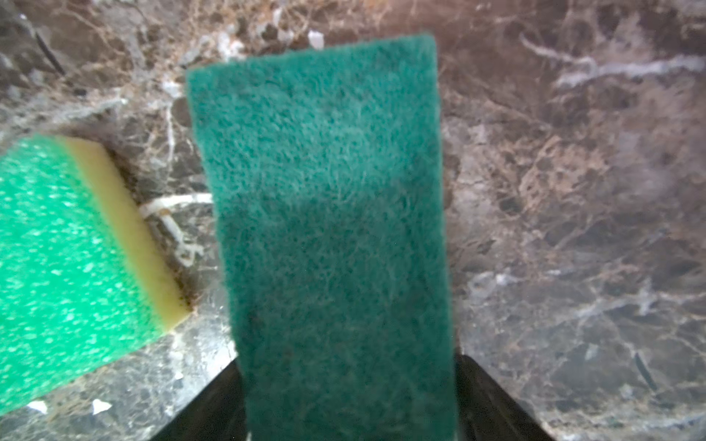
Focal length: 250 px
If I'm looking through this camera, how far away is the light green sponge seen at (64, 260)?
The camera is 3.1 inches from the light green sponge seen at (64, 260).
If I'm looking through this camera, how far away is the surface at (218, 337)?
The camera is 3.9 inches from the surface at (218, 337).
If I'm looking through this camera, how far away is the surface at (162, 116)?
The camera is 3.6 inches from the surface at (162, 116).
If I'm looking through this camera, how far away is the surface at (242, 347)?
The camera is 3.2 inches from the surface at (242, 347).
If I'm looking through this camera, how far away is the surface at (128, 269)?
The camera is 3.2 inches from the surface at (128, 269).
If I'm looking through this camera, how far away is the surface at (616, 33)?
The camera is 3.3 inches from the surface at (616, 33).
